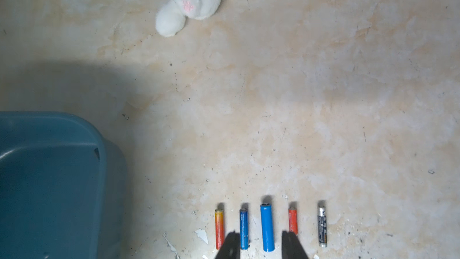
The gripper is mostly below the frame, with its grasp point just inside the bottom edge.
range to the blue battery seen at (266, 206): 0.23 metres.
